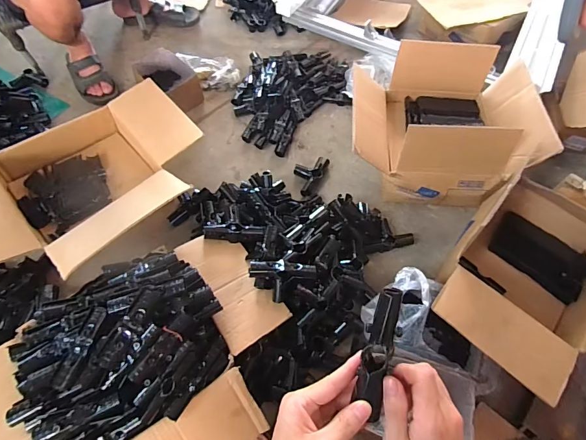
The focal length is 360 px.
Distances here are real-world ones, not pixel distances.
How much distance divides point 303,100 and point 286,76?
96 mm

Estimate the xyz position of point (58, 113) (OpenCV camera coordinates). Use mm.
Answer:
(-728, -331, 1135)

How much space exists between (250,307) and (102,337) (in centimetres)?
26.2

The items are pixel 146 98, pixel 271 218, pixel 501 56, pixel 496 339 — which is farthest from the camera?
pixel 501 56

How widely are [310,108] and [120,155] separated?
58.4 centimetres

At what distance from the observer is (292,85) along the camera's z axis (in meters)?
1.163

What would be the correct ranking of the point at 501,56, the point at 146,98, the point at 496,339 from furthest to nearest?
the point at 501,56 → the point at 146,98 → the point at 496,339

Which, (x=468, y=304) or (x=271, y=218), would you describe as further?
(x=271, y=218)

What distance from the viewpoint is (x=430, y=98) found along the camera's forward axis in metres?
1.091

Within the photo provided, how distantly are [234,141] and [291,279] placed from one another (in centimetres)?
56.6

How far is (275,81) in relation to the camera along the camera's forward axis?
46.23 inches

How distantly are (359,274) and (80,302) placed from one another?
1.825 feet

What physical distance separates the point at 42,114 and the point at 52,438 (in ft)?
3.098

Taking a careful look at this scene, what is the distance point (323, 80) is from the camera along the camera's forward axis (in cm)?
121.7

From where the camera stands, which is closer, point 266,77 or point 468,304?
point 468,304

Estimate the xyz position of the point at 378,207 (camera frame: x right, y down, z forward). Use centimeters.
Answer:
(24.2, -3.6, 101.5)

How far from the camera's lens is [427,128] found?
847 mm

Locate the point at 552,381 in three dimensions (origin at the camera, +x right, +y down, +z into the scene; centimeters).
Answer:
(47.4, 29.5, 65.4)

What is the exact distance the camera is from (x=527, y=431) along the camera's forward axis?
734 millimetres

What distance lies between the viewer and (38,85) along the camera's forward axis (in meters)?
1.180

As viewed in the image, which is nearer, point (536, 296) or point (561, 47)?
point (536, 296)

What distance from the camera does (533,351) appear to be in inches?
27.13

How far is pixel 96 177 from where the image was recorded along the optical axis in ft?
3.126
